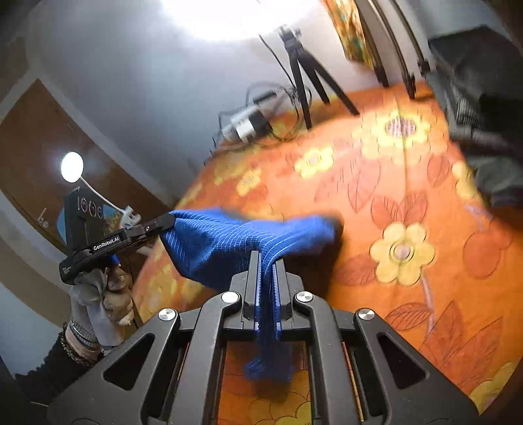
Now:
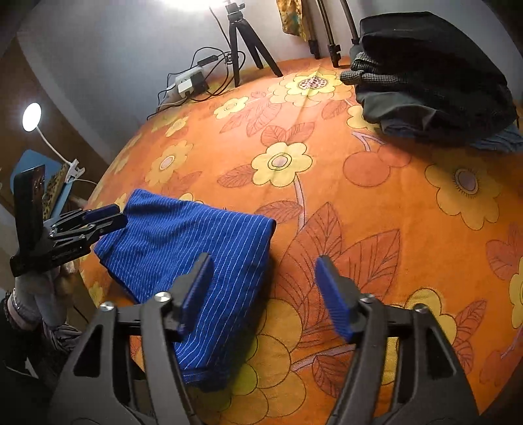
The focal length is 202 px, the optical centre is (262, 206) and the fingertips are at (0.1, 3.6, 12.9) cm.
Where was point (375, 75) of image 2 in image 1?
[483, 136]
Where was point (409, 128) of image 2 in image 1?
[513, 199]
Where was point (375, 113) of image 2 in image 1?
[490, 187]
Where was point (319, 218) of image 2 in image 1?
[445, 319]
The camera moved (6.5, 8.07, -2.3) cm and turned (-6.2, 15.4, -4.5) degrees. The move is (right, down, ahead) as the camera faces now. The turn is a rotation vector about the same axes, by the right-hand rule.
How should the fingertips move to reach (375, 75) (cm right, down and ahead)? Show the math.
Match in image 1: (483, 136)
Lens distortion: too large to triangulate
Estimated depth ≈ 16.2 cm
Right of the camera ≈ 12.5 cm
Down from the camera ≈ -14.6 cm
From the fingertips = (right, down, depth) − fingertips = (12.5, -14.6, 16.2) − (0.1, 3.6, 12.9) = (12.4, -18.2, 3.3) cm
Would closing now pinch that exact spot? no
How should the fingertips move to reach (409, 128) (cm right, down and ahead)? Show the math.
Match in image 1: (513, 199)
Lens distortion: too large to triangulate
Estimated depth ≈ 15.2 cm
Right of the camera ≈ 14.7 cm
Down from the camera ≈ -7.9 cm
From the fingertips = (right, down, depth) − fingertips = (14.7, -7.9, 15.2) − (0.1, 3.6, 12.9) = (14.6, -11.5, 2.3) cm
Would closing now pinch that exact spot? no
